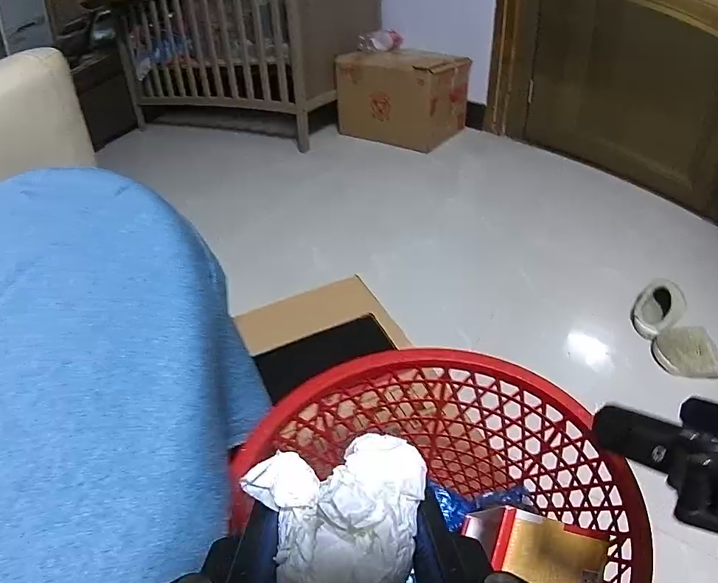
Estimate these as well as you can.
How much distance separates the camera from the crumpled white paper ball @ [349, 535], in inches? 4
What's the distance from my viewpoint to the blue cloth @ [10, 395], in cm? 21
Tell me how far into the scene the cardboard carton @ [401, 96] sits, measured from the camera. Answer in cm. 176
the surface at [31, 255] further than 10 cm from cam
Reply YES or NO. YES.
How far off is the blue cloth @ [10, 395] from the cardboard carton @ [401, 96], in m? 1.82
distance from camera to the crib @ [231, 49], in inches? 69
